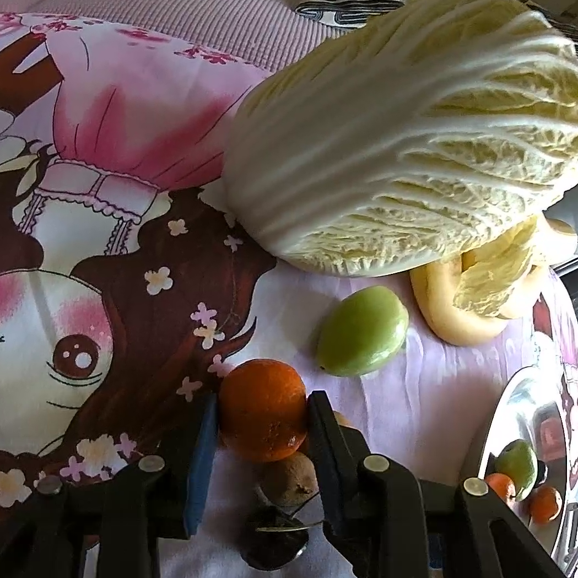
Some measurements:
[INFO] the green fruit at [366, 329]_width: 3.6 cm
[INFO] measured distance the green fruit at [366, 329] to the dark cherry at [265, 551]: 10.8 cm
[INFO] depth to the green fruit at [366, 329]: 15.1 cm
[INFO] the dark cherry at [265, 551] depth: 11.4 cm
